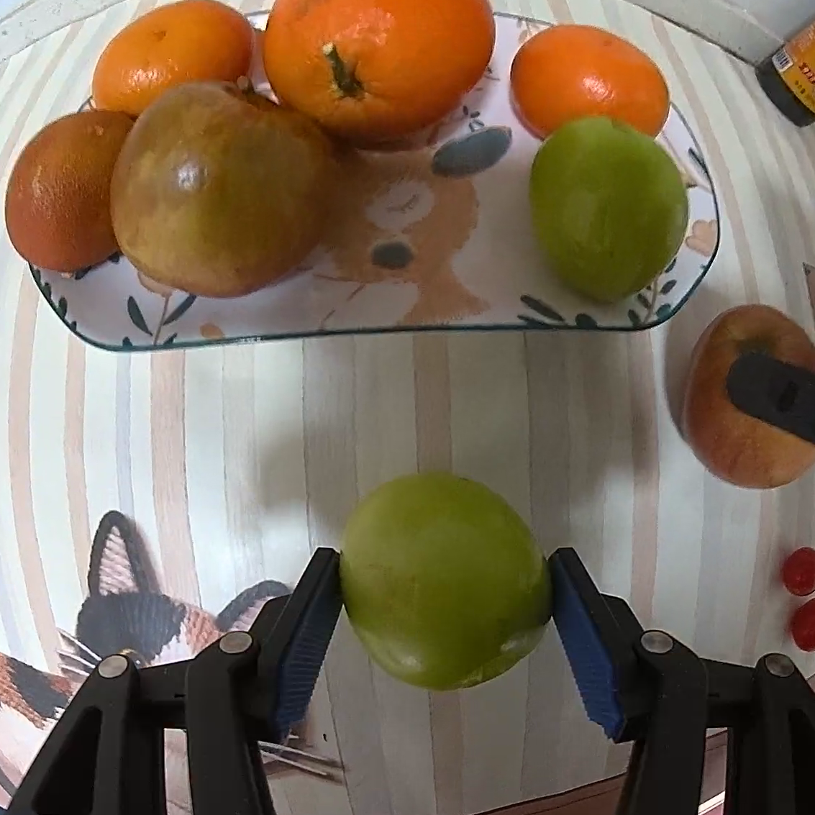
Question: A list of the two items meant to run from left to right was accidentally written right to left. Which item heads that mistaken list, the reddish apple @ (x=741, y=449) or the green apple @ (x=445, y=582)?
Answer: the reddish apple

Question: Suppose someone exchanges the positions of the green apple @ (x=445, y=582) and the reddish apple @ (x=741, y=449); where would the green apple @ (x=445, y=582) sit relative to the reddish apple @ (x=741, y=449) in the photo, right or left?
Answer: right

